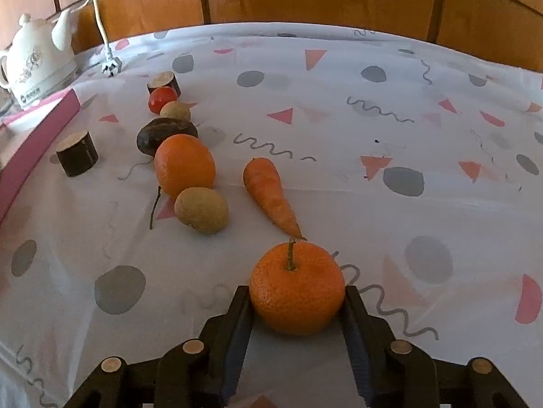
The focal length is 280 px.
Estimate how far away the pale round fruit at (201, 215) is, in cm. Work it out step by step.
Actual span ≈ 2.5 cm
Endpoints: (201, 187), (201, 233)
Span in the image = 233 - 187 = 46 px
Distance = focal length · actual span / span in the image = 280 · 2.5 / 46 = 15.2 cm
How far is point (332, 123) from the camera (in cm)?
22.7
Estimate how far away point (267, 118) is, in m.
0.230
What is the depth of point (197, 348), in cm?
7.4
